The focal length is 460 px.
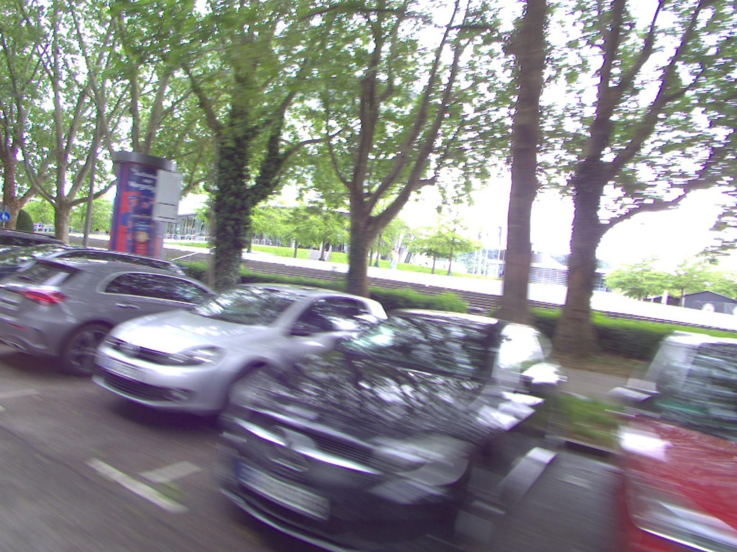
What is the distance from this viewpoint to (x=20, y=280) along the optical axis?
5.74 metres

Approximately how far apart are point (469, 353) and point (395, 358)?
84cm

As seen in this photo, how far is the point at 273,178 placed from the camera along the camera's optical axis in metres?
21.2

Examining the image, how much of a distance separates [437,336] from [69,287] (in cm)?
454

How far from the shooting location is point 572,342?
1267 centimetres

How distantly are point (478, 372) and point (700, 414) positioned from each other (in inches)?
69.7

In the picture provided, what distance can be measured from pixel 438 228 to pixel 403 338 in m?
44.4

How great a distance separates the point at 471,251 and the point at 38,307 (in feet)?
143

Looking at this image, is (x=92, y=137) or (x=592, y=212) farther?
(x=92, y=137)

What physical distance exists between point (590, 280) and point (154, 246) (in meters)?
11.6

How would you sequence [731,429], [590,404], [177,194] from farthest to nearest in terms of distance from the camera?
[177,194] > [590,404] > [731,429]

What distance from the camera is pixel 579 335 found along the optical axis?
1263cm

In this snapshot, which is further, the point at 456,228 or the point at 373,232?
the point at 456,228

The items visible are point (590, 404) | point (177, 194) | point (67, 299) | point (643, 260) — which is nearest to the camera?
point (67, 299)

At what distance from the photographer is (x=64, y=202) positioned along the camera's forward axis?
88.8ft

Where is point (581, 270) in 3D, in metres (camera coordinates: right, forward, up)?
(5.81, 12.63, 0.14)

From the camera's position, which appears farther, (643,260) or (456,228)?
(643,260)

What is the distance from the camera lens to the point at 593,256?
12536 mm

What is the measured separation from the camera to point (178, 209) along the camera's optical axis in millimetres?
11598

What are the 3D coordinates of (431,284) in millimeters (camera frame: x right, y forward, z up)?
(3975, 29281, -503)

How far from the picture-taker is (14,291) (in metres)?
5.52

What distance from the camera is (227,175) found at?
19.4m

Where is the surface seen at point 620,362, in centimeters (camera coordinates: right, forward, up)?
(661, 1210, -220)
